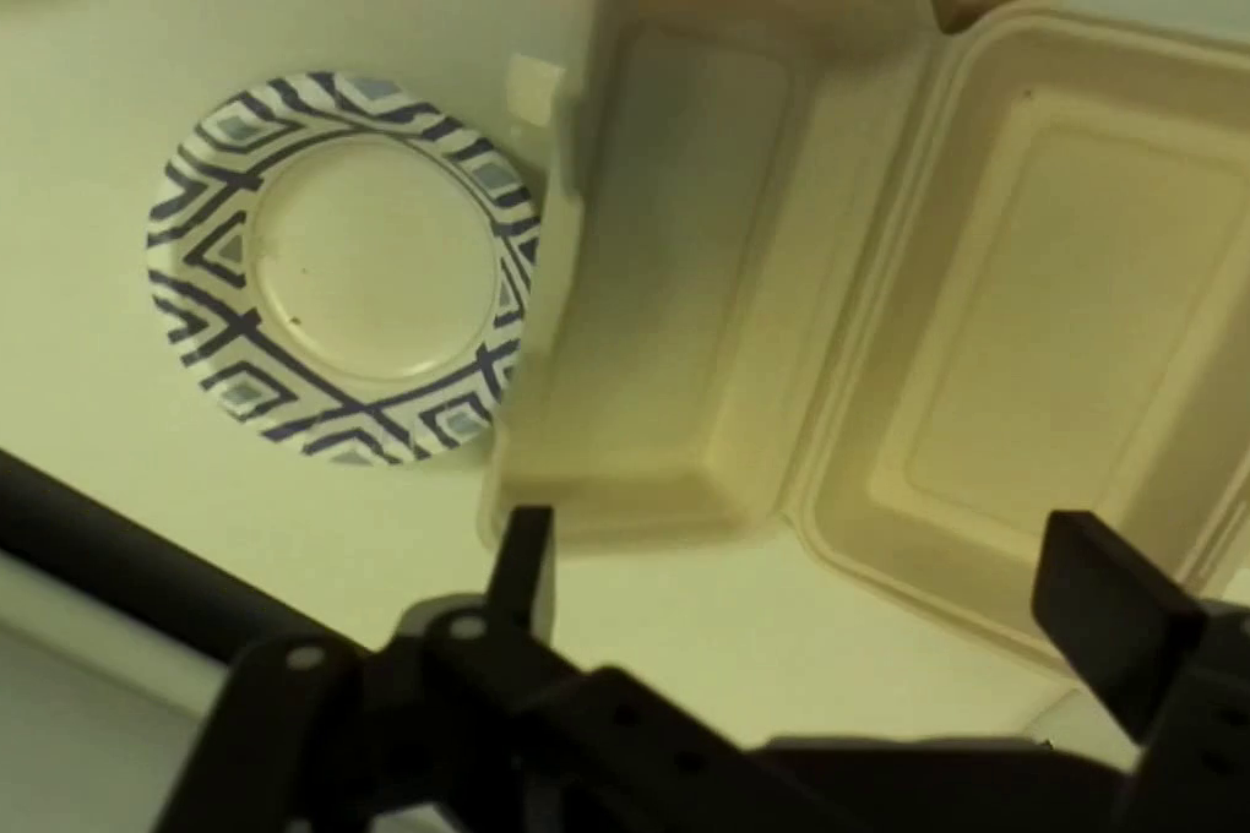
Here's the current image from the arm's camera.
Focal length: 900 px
1. For a 30 cm opening, is the patterned paper plate at column 374, row 256 narrow enough? Return a boolean.
true
2. What depth would a depth sensor at the camera report for the patterned paper plate at column 374, row 256, in cm? Number only.
36.5
